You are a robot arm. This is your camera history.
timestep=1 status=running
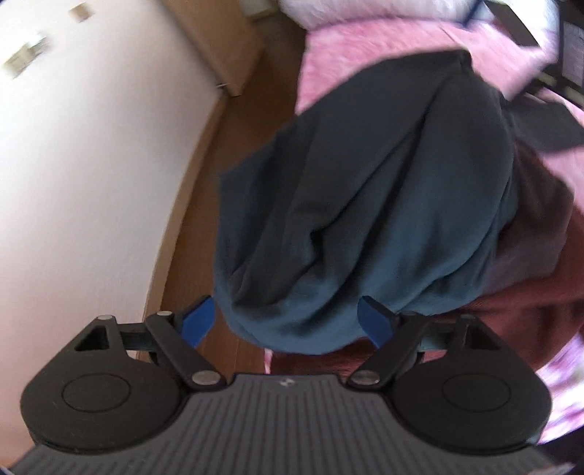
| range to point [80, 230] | 74.4 centimetres |
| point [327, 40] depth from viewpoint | 47.7 centimetres |
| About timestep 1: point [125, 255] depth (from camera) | 92.3 centimetres |
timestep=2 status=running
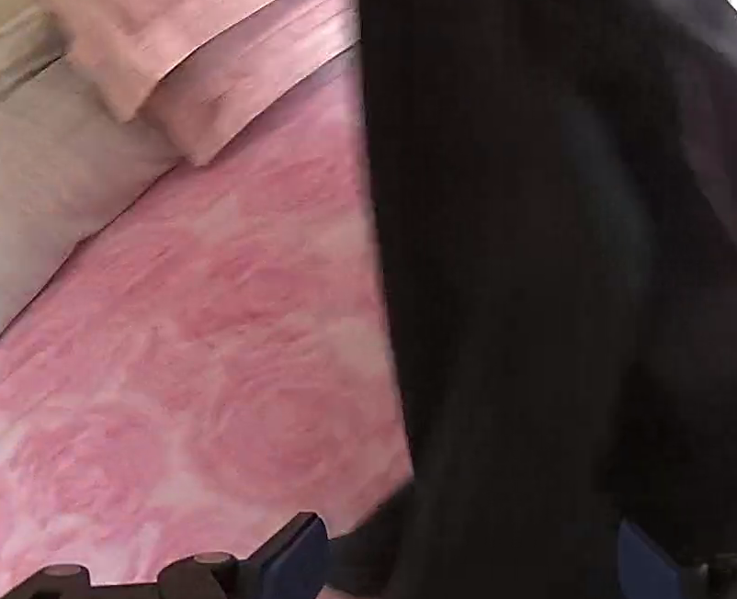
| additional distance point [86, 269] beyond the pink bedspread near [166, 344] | 9.4 centimetres |
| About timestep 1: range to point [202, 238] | 112.6 centimetres |
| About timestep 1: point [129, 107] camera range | 92.1 centimetres |
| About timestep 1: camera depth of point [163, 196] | 112.3 centimetres |
